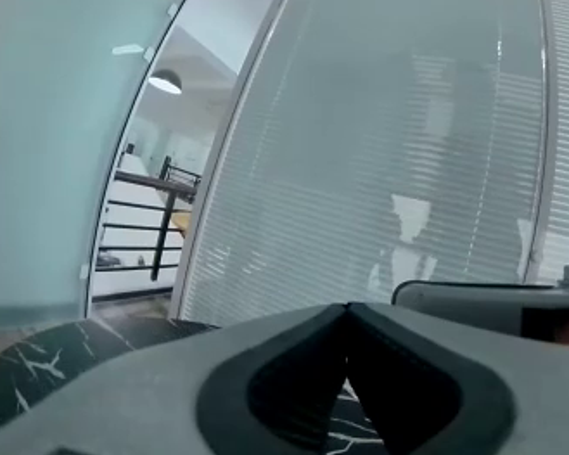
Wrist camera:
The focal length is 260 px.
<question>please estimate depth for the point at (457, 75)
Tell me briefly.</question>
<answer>That's 59.7 cm.</answer>
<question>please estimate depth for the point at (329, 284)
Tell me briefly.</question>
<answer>That's 79.4 cm.</answer>
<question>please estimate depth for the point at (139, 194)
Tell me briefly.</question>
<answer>That's 210.4 cm.</answer>
